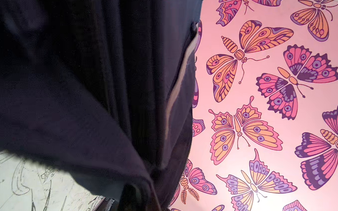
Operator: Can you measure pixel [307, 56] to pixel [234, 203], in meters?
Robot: ~0.533 meters
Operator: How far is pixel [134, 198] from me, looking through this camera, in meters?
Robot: ~0.075 meters
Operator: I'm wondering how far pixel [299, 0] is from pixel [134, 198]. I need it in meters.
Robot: ~0.782 meters
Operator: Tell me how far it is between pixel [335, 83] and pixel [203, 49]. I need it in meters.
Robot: ~0.403 meters
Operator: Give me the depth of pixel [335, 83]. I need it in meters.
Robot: ~0.618 meters
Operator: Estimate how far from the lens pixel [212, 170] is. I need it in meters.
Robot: ~0.694 meters
